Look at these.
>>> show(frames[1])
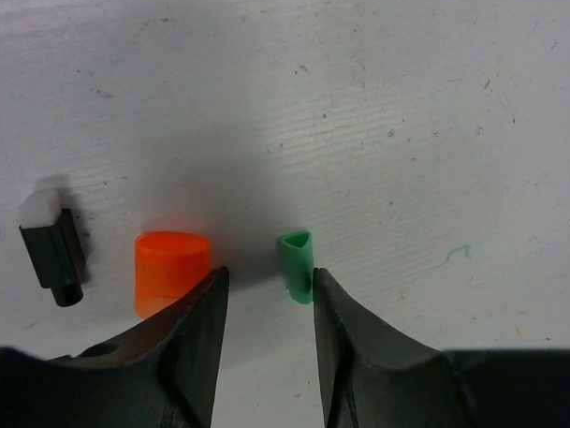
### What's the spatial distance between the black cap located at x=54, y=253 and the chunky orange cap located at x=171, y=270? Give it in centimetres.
3.7

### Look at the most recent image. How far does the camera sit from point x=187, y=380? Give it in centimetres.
8.5

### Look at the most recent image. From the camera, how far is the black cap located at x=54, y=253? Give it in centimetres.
11.8

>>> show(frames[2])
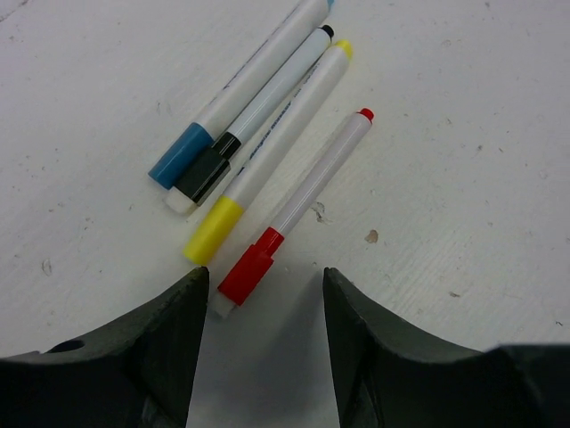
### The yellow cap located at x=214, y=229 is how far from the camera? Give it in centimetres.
14.8

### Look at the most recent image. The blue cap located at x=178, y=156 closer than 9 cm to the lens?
no

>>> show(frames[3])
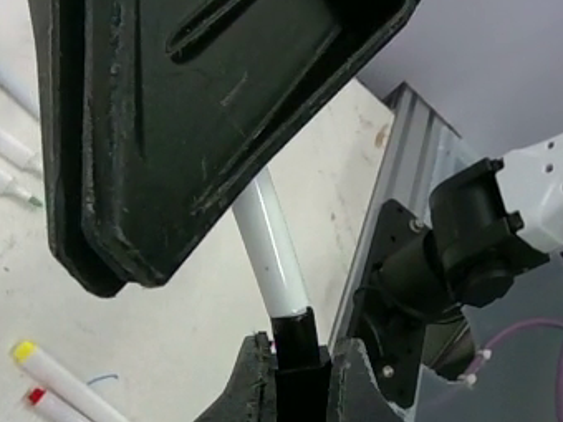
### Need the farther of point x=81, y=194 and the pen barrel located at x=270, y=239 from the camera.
pen barrel located at x=270, y=239

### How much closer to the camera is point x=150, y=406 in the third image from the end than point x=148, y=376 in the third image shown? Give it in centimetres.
32.5

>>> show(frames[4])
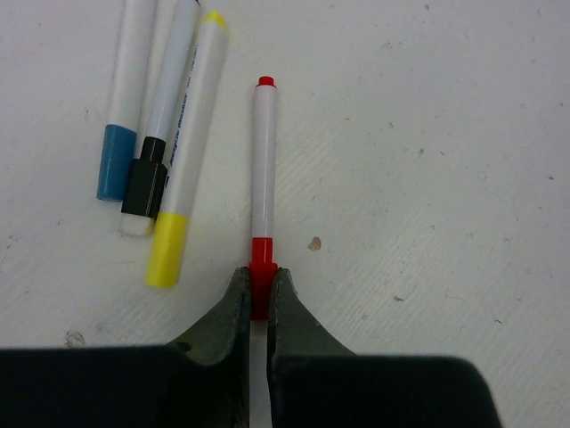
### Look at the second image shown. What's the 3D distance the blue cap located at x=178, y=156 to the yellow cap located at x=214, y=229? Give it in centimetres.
3.4

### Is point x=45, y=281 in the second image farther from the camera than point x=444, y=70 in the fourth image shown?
no

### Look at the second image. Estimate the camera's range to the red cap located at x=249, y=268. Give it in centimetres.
14.9

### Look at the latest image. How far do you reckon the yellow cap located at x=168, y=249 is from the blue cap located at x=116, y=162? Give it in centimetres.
4.1

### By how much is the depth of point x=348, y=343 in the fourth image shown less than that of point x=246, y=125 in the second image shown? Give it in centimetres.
7.6

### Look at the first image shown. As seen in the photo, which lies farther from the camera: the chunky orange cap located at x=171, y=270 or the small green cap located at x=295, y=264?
small green cap

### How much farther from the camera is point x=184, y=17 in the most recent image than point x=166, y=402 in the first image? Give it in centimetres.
8.6

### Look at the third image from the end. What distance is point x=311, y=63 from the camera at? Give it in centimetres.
16.6

